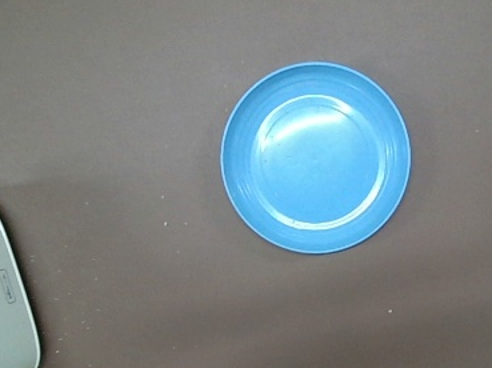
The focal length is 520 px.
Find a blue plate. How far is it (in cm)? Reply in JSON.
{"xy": [315, 142], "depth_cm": 55.7}
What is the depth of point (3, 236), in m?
0.559
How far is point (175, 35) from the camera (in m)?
0.550
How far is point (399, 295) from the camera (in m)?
0.585
